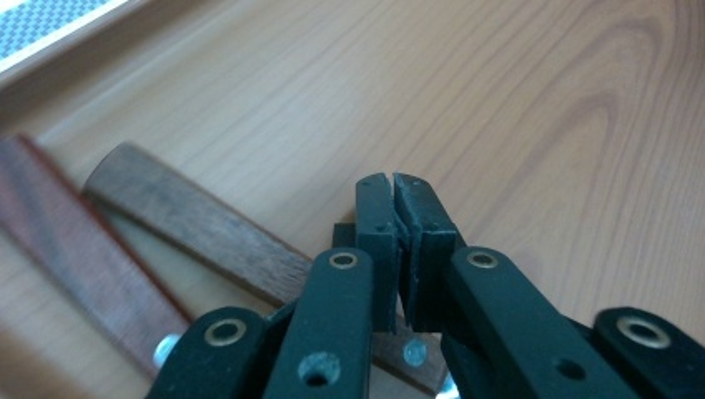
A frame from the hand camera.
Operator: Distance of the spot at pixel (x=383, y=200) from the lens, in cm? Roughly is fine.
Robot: 9
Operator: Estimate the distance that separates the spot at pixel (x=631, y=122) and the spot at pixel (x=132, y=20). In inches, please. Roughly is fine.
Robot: 8
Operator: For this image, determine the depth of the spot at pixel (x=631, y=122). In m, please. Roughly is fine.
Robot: 0.17
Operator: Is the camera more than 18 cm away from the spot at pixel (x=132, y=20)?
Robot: no
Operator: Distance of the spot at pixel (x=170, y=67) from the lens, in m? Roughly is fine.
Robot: 0.11
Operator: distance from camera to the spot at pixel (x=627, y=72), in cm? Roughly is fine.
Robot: 18
